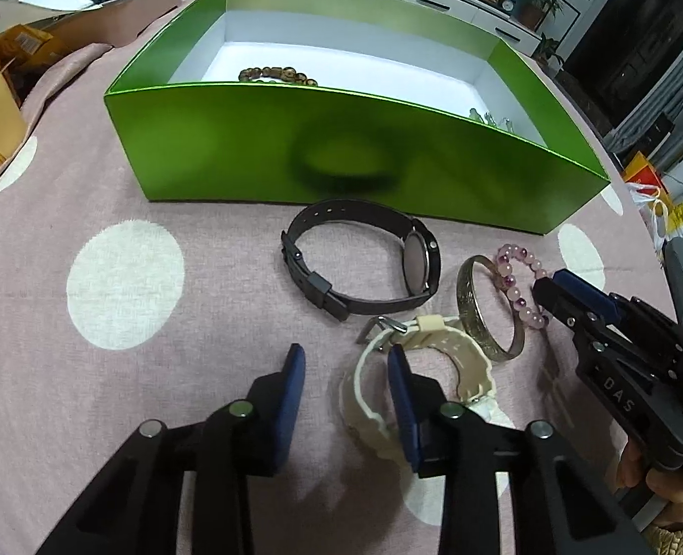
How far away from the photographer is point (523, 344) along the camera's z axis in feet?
0.473

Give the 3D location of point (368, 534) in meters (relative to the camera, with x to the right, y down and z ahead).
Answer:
(0.012, 0.115, 0.100)

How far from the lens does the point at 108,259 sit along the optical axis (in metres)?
0.123

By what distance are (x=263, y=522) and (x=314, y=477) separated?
3.2 cm

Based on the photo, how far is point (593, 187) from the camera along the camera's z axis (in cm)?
13.6

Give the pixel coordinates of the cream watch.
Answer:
(425, 372)

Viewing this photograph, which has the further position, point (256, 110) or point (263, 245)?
point (263, 245)

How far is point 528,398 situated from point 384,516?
10.2 cm

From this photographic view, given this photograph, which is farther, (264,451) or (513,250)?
(513,250)

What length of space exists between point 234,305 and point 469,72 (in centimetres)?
32.3

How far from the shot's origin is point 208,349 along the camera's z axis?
12.1cm

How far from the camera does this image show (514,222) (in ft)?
0.585

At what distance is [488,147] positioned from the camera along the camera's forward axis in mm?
117

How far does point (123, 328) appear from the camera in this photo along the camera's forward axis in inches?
4.46

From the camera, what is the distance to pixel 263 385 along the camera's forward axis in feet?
0.304

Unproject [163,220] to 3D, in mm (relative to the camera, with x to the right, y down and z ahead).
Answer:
(-93, -30, 138)

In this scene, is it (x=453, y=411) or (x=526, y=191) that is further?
(x=526, y=191)

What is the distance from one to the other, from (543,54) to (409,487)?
2.859 m
